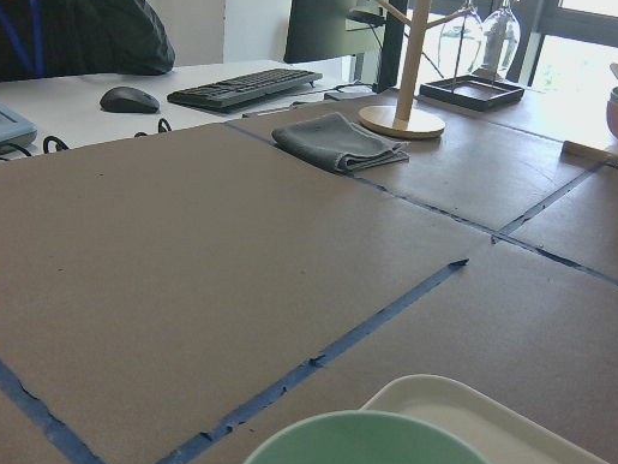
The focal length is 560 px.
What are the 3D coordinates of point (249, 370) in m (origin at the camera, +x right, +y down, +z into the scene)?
(-0.034, 0.079, 0.318)

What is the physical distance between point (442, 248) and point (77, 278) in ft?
0.944

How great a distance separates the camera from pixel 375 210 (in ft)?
1.755

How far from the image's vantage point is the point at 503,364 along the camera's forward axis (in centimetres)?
34.2

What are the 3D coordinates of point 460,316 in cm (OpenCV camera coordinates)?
(10.6, 5.9, 38.6)

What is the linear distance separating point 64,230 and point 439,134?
52.3 centimetres

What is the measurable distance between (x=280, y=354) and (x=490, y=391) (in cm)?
12.5

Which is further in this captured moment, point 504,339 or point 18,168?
point 18,168

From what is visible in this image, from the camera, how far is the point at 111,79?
4.223 feet

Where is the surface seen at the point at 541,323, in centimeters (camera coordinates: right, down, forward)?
(16.5, 6.5, 38.7)

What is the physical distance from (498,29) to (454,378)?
0.922 metres

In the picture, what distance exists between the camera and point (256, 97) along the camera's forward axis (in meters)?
1.227

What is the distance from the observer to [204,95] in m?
1.146

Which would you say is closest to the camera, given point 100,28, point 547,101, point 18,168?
point 18,168

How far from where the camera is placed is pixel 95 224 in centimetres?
45.6

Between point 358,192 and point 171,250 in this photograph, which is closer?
point 171,250

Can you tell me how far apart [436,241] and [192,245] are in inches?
8.23

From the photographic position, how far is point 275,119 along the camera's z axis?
77.5cm

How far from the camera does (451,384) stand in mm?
304

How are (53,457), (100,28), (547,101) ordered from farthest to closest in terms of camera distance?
(100,28) → (547,101) → (53,457)

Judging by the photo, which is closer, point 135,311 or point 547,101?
point 135,311

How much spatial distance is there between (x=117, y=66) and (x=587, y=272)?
116.4 cm

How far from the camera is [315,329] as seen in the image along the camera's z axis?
1.172 ft
